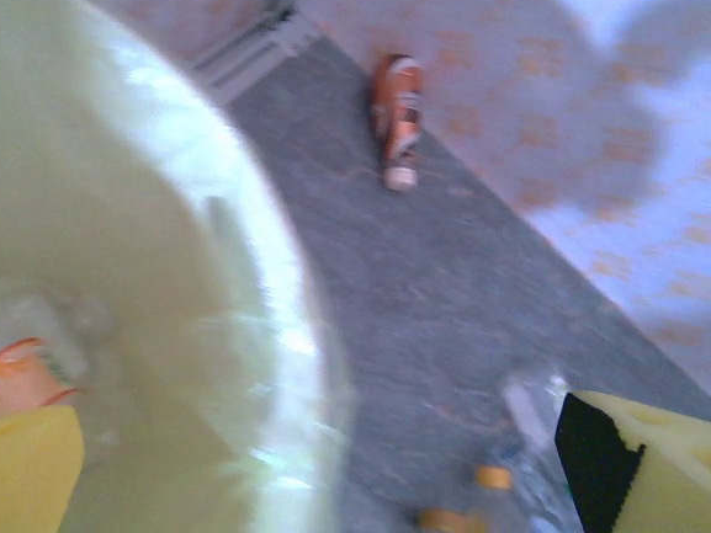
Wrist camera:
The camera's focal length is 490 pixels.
end effector approach offset of the orange-capped bottle located at <3, 379> (cm): 12.1
side shift to align with the orange-capped bottle located at <3, 379> (cm; count left as positive): 16.3
